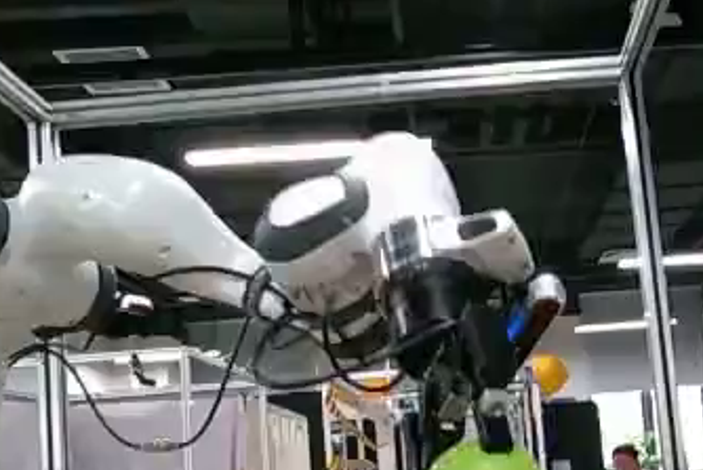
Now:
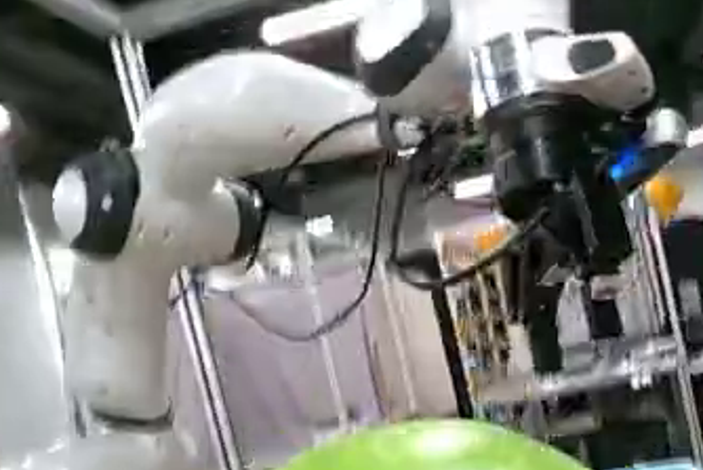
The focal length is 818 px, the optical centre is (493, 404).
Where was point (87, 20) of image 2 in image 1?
[8, 98]
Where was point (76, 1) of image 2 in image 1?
[1, 79]
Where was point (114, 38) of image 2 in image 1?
[33, 122]
